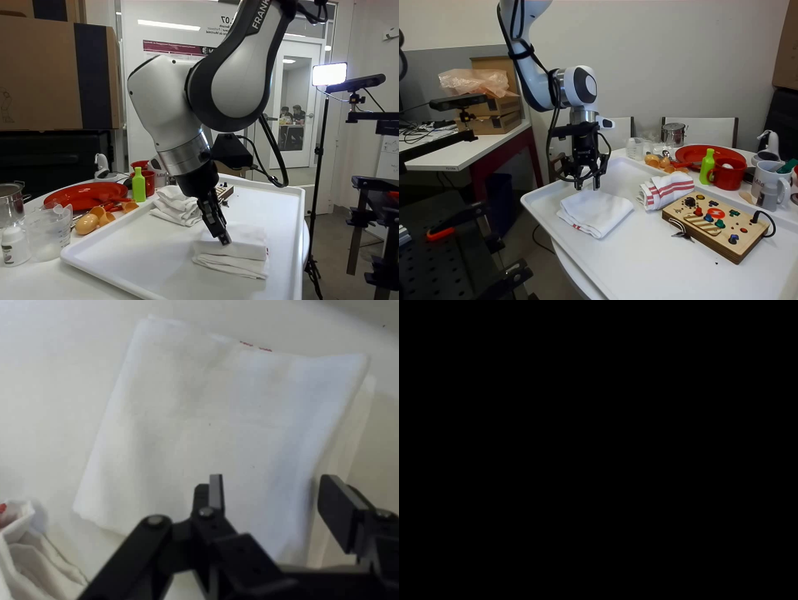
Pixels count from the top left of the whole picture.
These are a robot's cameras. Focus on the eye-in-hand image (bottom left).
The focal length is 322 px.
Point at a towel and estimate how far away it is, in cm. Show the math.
Location: (212, 427)
Edge pixels: (102, 419), (320, 459)
Size in pixels = √((320 − 102)² + (459 − 419)²) = 222 px
Physical size ≈ 14.7 cm
Depth = focal length × physical size / size in pixels = 322 × 14.7 / 222 = 21.3 cm
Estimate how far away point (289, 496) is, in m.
0.19
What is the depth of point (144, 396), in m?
0.22
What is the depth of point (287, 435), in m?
0.20
